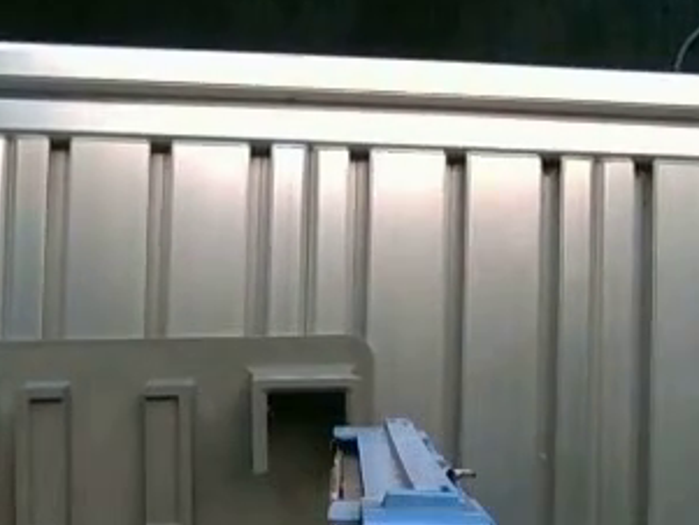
For this image, determine the depth of the point at column 375, row 252. Use a full sentence.
The distance between the camera and the point at column 375, row 252 comes out to 37.2 cm.
Taking depth into account, what's the distance between the point at column 398, row 296 and the point at column 284, row 375? Use a full sentence.
The segment joining the point at column 398, row 296 and the point at column 284, row 375 has a length of 6.0 cm.
Please tell me the depth of the point at column 284, row 375 as seen from the camera. Use a full sentence.
The point at column 284, row 375 has a depth from the camera of 34.4 cm.
Now find how far the point at column 516, row 319 is from the point at column 375, row 252. Use a full sentence.
The point at column 375, row 252 and the point at column 516, row 319 are 6.4 cm apart.
Estimate depth: the point at column 516, row 319. Use a full sentence.
Measured from the camera, the point at column 516, row 319 is 37.5 cm away.
what depth is the point at column 398, row 296 at
Use a full sentence.
Seen from the camera, the point at column 398, row 296 lies at a depth of 37.2 cm.
Along the viewing direction, how far away is the point at column 101, row 356? Use a full sentence.
From where the picture was taken, the point at column 101, row 356 is about 35.2 cm away.
